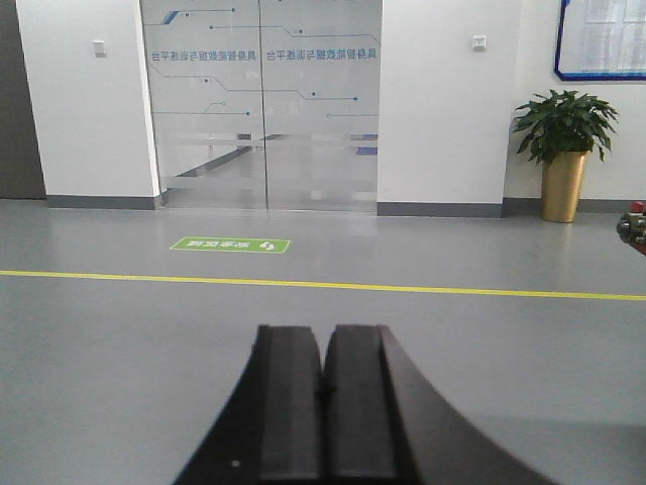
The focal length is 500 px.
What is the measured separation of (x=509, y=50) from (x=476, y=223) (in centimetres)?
123.4

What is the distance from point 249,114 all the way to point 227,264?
1.470 metres

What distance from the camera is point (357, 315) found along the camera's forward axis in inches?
88.30

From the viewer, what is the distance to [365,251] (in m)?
3.086

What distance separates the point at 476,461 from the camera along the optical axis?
80mm

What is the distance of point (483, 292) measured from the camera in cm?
247.0

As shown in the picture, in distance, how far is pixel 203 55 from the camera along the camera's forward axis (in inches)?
150.57

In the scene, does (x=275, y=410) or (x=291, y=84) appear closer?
(x=275, y=410)

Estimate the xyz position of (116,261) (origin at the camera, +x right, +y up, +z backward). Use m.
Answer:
(-1.222, -0.203, -2.956)

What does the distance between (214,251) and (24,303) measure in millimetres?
1052

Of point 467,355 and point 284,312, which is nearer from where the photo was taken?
point 467,355

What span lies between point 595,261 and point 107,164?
3.579 metres

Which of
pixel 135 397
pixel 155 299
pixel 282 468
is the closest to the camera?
pixel 282 468

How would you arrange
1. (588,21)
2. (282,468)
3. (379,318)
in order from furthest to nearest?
(588,21), (379,318), (282,468)

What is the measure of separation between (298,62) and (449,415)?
386.7 centimetres

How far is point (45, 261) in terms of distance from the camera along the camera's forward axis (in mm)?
2988

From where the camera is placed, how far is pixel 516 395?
1669 millimetres

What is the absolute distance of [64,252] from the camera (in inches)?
123.14

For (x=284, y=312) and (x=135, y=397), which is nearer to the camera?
(x=135, y=397)

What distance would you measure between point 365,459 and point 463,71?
12.508ft

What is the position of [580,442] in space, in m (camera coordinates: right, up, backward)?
(0.738, -0.620, -1.454)

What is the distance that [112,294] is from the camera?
2.504 metres

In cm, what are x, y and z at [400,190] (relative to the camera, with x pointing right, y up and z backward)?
(58.5, 27.9, -385.2)
